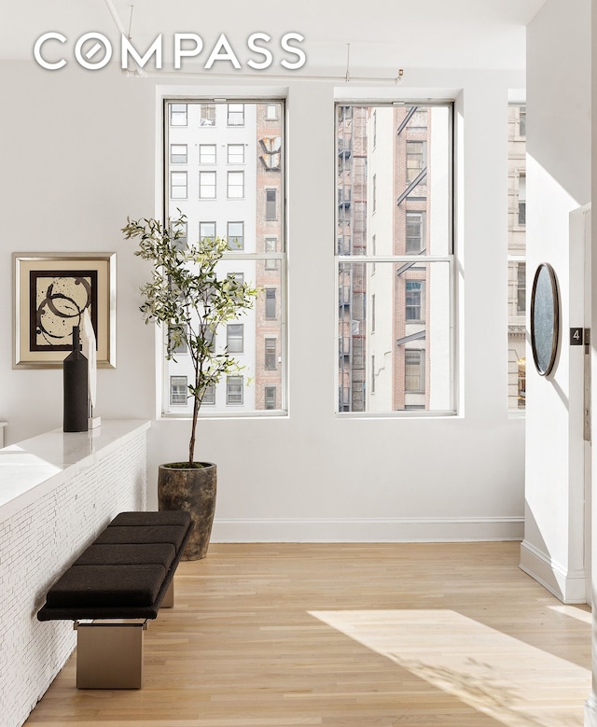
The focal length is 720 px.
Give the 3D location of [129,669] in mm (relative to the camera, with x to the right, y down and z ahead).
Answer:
(-657, 1187, 2789)

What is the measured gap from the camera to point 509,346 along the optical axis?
17.0 ft

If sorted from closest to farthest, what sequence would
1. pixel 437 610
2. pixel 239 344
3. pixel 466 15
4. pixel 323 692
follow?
pixel 323 692
pixel 437 610
pixel 466 15
pixel 239 344

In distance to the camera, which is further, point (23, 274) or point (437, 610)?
point (23, 274)

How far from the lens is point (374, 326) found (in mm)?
5223

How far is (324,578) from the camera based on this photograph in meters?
4.18

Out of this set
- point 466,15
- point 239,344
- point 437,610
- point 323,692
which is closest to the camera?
point 323,692

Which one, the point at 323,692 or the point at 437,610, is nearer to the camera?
the point at 323,692

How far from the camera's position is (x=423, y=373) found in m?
5.22

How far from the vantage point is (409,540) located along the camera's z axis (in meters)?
5.02

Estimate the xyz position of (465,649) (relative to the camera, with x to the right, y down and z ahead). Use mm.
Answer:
(737, 1256, 3162)

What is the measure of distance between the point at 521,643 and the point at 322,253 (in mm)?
2842

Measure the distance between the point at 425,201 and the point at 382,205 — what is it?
319 millimetres

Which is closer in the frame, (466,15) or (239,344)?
(466,15)

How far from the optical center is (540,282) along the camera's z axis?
13.6 ft

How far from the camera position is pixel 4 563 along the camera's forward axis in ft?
7.61

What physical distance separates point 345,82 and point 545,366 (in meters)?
2.30

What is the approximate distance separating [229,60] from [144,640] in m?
3.61

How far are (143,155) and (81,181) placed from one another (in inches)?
17.9

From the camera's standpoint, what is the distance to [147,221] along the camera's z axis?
15.3 feet

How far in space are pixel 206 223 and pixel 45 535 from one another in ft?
9.79

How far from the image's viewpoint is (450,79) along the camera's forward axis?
5.05 meters

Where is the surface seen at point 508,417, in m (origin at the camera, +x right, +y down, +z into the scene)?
(1.49, 0.38, 5.11)
